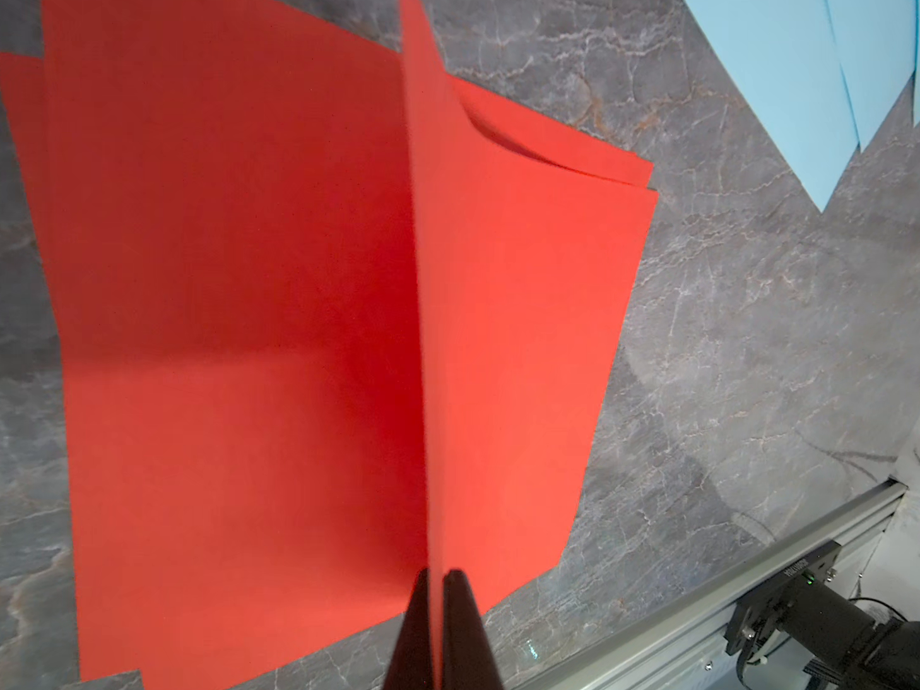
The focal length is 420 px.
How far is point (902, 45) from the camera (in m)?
0.235
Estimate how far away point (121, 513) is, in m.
0.124
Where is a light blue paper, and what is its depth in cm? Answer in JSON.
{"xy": [873, 7], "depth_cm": 21.2}
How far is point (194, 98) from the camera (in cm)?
10.1
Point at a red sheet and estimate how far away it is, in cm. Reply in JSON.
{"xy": [230, 205], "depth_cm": 11.1}
